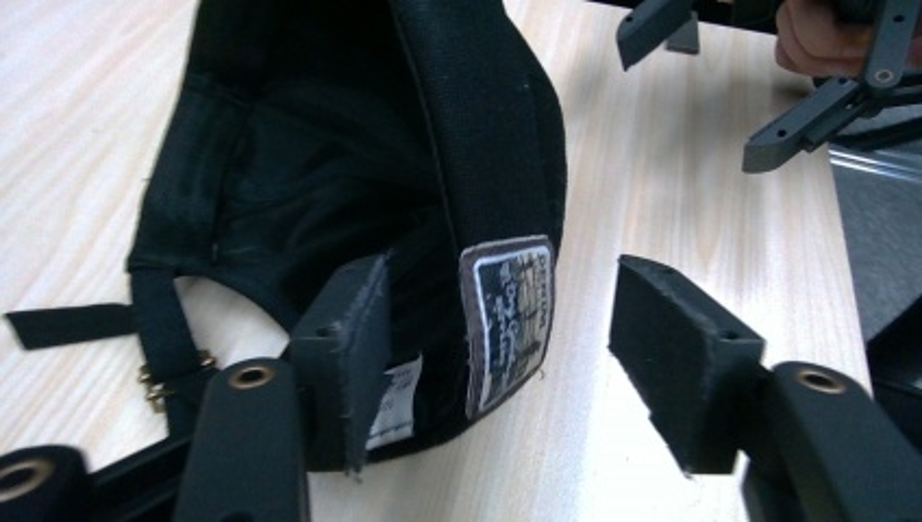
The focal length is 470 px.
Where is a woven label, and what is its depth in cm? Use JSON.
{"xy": [505, 320], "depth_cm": 9.0}
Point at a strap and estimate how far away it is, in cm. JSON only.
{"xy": [68, 325], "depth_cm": 19.6}
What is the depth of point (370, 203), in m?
0.222
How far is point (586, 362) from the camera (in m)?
0.194
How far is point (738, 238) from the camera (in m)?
0.229
